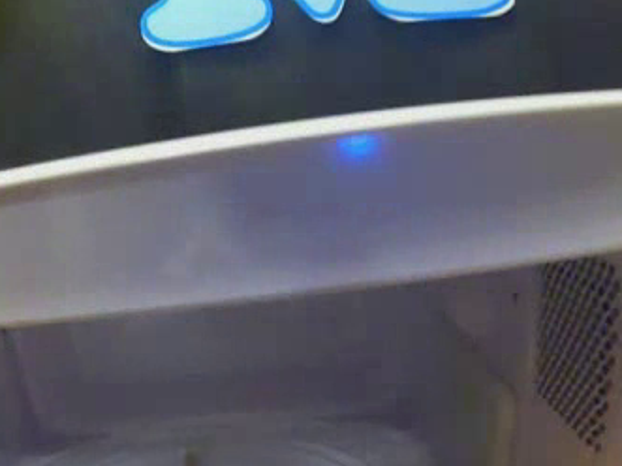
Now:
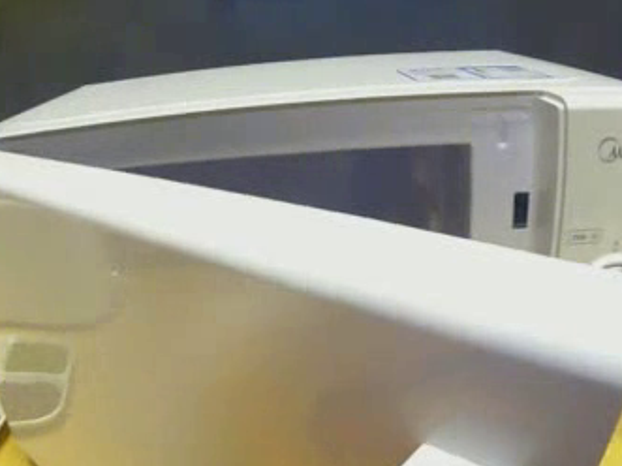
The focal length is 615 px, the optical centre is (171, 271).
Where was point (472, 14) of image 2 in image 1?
[491, 64]
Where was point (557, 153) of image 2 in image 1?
out of view
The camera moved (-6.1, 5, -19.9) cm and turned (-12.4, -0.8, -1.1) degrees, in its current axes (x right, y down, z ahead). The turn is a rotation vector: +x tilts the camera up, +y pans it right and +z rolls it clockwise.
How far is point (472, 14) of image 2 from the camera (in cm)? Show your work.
Same point in image 1: (491, 64)
Lens distortion: too large to triangulate
Depth ≈ 58.9 cm
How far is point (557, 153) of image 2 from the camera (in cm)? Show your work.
Same point in image 1: out of view, so can't triangulate
Depth ≈ 24.1 cm
